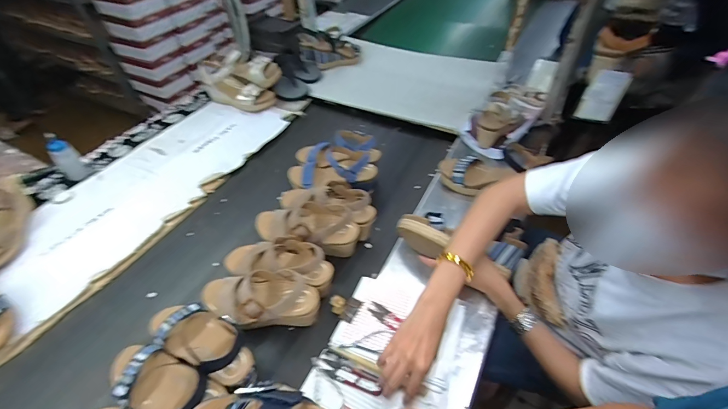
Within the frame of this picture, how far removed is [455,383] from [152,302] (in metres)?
0.615

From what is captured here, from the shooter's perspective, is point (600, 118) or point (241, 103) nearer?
point (600, 118)

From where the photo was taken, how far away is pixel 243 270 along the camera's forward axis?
704 millimetres

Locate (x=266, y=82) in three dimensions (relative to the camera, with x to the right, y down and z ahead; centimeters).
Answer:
(-32.8, -41.1, 116.5)

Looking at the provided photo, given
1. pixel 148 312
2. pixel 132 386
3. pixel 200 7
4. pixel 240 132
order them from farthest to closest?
pixel 200 7
pixel 240 132
pixel 148 312
pixel 132 386

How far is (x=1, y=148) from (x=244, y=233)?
1.053m

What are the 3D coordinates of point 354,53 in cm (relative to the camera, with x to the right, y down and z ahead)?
(-4.0, -62.4, 143.1)

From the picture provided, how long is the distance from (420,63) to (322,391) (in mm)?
1200

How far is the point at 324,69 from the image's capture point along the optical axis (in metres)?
1.366

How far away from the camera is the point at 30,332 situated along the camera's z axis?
0.672m

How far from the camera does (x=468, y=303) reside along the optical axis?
26.48 inches

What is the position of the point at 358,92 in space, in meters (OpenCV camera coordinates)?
(-0.023, -0.450, 1.390)

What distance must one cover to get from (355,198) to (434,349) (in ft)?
1.306

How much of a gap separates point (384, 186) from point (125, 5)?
84.50 inches

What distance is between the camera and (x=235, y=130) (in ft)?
3.636

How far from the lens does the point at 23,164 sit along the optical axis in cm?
107.6

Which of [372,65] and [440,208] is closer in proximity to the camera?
[440,208]

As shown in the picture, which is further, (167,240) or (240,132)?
(240,132)

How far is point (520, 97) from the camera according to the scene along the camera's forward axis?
3.725ft

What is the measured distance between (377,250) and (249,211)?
13.94 inches

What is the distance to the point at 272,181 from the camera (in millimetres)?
971

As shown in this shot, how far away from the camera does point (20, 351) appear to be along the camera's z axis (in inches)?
25.56

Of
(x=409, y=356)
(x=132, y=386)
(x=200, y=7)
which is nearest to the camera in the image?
(x=409, y=356)
